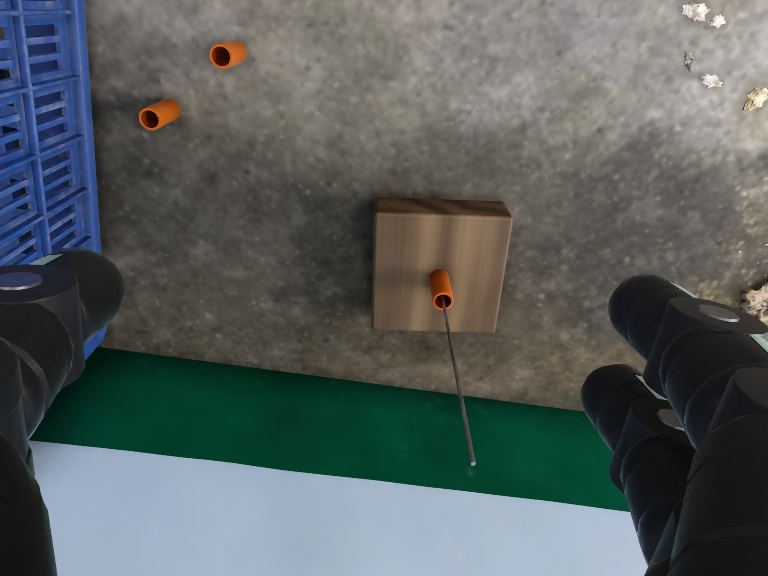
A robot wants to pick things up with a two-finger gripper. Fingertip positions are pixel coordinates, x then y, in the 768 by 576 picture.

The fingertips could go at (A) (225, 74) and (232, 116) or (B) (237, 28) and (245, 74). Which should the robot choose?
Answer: B

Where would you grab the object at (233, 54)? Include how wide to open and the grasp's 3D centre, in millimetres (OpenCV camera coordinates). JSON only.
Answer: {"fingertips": [[223, 24], [243, 79]], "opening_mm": 38, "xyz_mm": [-110, -172, 378]}

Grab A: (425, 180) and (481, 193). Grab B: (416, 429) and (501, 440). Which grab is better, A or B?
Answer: B

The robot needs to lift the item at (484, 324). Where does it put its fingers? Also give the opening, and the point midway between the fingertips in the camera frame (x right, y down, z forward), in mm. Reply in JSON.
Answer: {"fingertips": [[441, 418], [487, 420]], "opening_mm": 25, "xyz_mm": [44, 71, 282]}

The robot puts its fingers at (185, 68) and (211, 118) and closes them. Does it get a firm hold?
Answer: No

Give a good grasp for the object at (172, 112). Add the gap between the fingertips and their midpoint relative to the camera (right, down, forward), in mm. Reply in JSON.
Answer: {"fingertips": [[151, 86], [180, 134]], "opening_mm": 38, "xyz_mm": [-167, -136, 398]}

